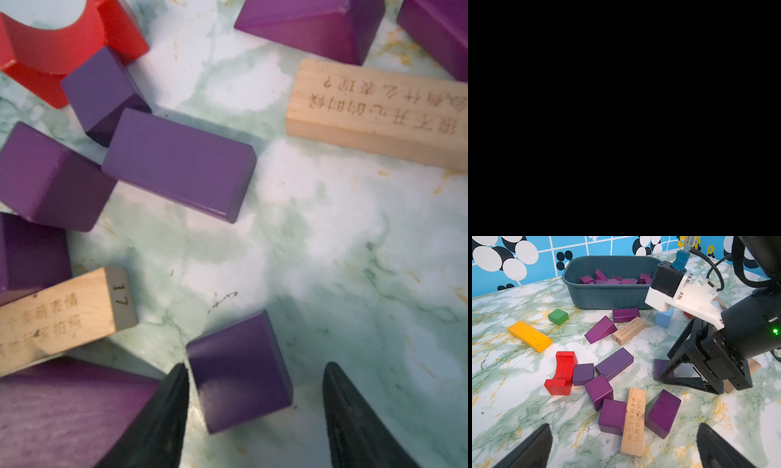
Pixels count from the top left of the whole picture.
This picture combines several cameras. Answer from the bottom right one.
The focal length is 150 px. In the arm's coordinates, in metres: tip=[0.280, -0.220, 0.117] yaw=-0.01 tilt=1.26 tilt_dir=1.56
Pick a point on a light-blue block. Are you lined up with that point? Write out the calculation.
Light-blue block: pixel (663, 317)
Going straight down, the gripper lands at: (620, 464)
Error right in the picture ≈ 0.089 m
Error up in the picture ≈ 0.228 m
Picture right, in the arm's axes = (cos(yaw), sin(yaw)) = (cos(-0.01), sin(-0.01)) = (1.000, -0.010)
Picture up, in the arm's axes = (-sin(yaw), cos(yaw)) = (0.010, 1.000)
Move = error right · picture right + error up · picture up = 0.089 · (1.000, -0.010) + 0.228 · (0.010, 1.000) = (0.091, 0.227) m
New position = tip + move = (0.280, -0.220) + (0.091, 0.227) = (0.371, 0.007) m
Length of the move = √(0.091² + 0.227²) = 0.245 m
Lined up (within 0.02 m)? 0.245 ≥ 0.02, so no
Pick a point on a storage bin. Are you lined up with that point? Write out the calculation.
Storage bin: pixel (609, 295)
Going straight down, the gripper lands at: (620, 464)
Error right in the picture ≈ -0.026 m
Error up in the picture ≈ 0.273 m
Picture right, in the arm's axes = (cos(yaw), sin(yaw)) = (cos(-0.01), sin(-0.01)) = (1.000, -0.010)
Picture up, in the arm's axes = (-sin(yaw), cos(yaw)) = (0.010, 1.000)
Move = error right · picture right + error up · picture up = -0.026 · (1.000, -0.010) + 0.273 · (0.010, 1.000) = (-0.023, 0.273) m
New position = tip + move = (0.280, -0.220) + (-0.023, 0.273) = (0.257, 0.053) m
Length of the move = √((-0.023)² + 0.273²) = 0.274 m
Lined up (within 0.02 m)? 0.274 ≥ 0.02, so no
